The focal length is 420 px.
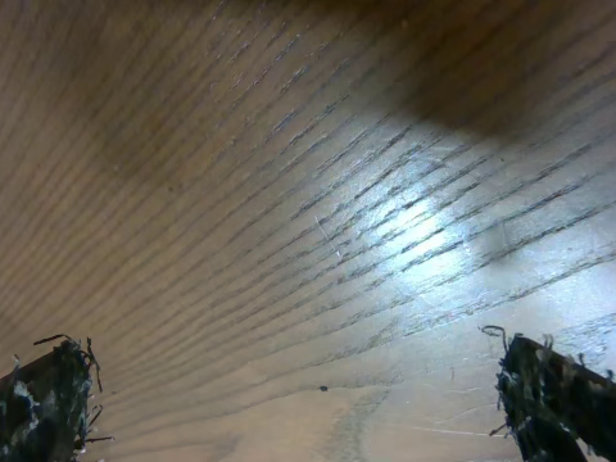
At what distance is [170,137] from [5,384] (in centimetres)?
7.0

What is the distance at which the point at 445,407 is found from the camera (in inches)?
5.79

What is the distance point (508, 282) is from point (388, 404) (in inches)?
2.64

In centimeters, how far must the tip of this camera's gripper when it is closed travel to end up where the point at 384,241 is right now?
4.7

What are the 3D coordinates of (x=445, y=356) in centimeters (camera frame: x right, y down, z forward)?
(4.3, 4.0, 13.4)

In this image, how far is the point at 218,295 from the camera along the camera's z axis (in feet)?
0.466

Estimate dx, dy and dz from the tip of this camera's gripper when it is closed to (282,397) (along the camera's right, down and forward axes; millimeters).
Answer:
(-5, 31, 70)

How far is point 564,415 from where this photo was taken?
0.074 meters

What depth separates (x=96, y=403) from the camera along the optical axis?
7.94 inches

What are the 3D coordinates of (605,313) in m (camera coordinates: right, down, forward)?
(0.079, 0.022, 0.114)

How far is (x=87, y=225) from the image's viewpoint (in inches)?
5.43

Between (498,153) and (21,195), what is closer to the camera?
(498,153)

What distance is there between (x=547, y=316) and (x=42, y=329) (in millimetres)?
194

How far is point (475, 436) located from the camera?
0.152 metres

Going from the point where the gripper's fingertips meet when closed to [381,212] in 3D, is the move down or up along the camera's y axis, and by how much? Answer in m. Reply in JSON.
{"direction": "up", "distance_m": 0.039}

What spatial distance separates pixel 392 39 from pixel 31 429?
0.106m

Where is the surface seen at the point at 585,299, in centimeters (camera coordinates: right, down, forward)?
(7.3, 1.8, 11.3)

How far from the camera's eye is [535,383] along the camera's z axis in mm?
82

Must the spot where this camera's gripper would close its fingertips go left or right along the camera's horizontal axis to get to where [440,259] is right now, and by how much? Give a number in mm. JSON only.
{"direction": "right", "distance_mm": 42}

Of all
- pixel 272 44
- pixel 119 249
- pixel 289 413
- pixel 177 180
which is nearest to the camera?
pixel 272 44

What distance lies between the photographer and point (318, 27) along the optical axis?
3.59 inches

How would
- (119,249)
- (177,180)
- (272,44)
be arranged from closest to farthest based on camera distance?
(272,44) < (177,180) < (119,249)

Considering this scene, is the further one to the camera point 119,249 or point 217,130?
point 119,249

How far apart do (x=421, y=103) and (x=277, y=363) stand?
0.343 feet

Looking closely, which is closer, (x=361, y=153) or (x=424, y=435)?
(x=361, y=153)

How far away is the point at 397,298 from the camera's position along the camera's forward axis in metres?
0.126

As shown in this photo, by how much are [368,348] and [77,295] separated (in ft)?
0.373
